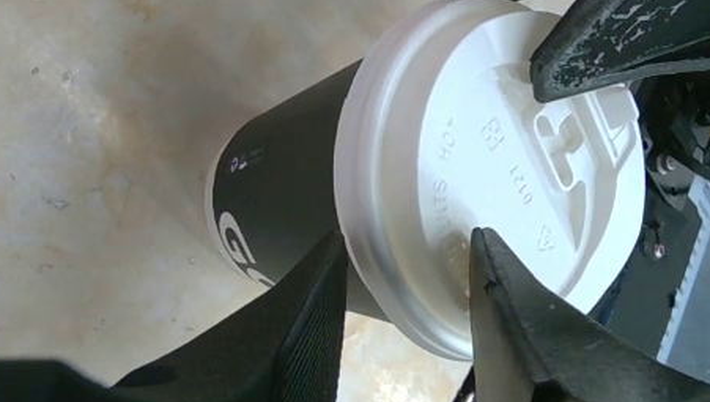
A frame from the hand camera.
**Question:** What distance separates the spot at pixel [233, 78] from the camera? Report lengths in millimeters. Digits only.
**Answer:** 249

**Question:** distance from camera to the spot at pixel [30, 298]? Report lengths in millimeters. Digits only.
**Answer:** 207

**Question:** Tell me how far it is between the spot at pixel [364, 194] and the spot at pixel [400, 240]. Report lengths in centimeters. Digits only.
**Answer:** 1.2

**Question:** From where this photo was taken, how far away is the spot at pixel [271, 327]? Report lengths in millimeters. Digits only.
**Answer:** 93

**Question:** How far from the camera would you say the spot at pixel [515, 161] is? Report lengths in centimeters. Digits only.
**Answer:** 15.8

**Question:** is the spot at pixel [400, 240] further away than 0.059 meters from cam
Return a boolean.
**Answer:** True

